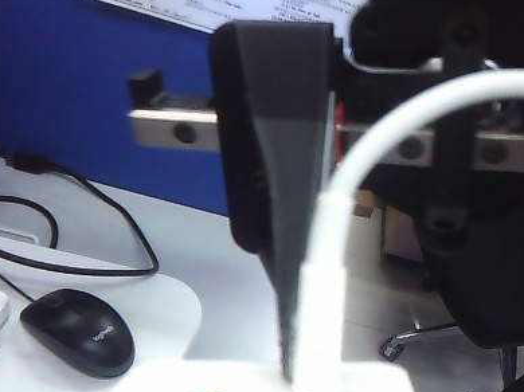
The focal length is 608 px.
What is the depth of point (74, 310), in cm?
54.5
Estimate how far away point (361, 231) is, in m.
2.11
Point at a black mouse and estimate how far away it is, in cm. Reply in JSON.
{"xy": [80, 331], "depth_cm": 53.3}
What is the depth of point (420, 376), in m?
1.71
